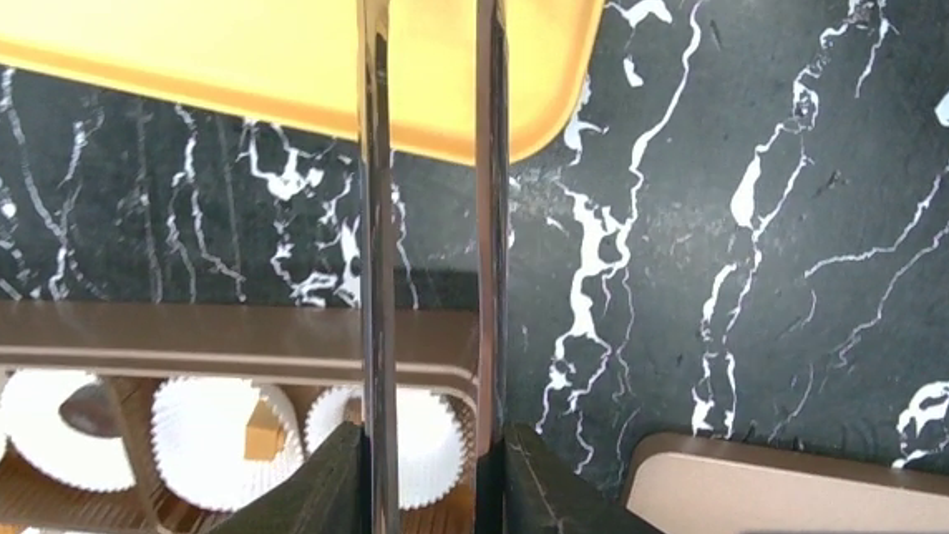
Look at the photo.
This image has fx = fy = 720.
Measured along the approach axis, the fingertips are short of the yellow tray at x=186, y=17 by 0.19 m.
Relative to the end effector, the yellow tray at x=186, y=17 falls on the left.
